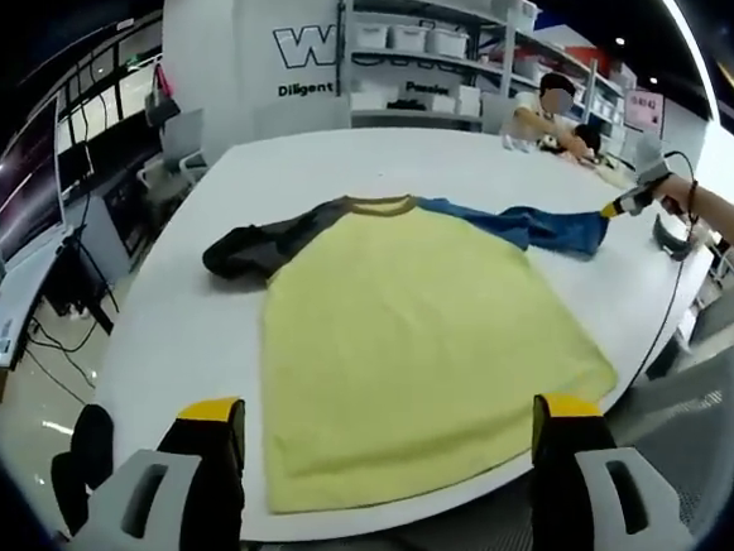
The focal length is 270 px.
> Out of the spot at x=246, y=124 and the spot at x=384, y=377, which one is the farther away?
the spot at x=246, y=124
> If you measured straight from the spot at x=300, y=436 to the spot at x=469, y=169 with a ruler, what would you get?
27.6 inches
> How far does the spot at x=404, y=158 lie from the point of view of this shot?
27.0 inches
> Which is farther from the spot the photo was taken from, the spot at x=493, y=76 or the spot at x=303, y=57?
the spot at x=493, y=76
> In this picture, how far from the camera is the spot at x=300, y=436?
7.1 inches
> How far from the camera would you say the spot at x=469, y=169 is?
25.3 inches
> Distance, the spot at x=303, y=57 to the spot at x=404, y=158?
89.3 inches
